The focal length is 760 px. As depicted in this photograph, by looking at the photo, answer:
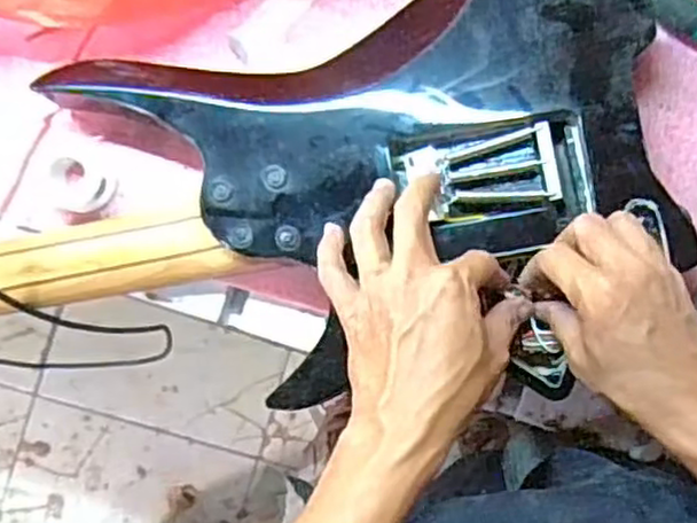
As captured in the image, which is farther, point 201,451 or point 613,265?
point 201,451

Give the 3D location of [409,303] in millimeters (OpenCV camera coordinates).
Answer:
(34, 23, 416)

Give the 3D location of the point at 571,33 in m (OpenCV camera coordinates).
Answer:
(0.141, -0.144, 0.480)

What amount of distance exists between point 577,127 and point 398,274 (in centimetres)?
16.1

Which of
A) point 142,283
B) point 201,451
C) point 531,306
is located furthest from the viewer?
point 201,451

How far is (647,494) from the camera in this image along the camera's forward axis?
0.404 metres

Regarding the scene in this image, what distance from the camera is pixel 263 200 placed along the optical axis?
19.99 inches

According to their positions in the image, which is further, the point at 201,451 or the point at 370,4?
the point at 201,451

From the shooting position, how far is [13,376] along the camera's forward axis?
143.2cm

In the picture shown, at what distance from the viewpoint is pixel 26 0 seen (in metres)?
0.547

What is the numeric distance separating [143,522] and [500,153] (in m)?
1.110

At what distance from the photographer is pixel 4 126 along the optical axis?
0.597 meters

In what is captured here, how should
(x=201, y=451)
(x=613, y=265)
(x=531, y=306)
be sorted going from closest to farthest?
(x=613, y=265)
(x=531, y=306)
(x=201, y=451)

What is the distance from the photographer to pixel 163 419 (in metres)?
1.377

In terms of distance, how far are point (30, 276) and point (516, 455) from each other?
0.342 metres

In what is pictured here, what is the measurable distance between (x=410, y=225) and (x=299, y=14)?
208mm

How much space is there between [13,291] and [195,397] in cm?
84.1

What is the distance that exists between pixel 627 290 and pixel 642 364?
40 millimetres

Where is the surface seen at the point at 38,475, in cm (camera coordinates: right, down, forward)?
(-51.4, 36.9, 140.5)

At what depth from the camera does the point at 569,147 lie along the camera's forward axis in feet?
1.620

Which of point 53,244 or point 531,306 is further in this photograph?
point 53,244

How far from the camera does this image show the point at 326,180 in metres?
0.500

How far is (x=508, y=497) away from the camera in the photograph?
0.393m
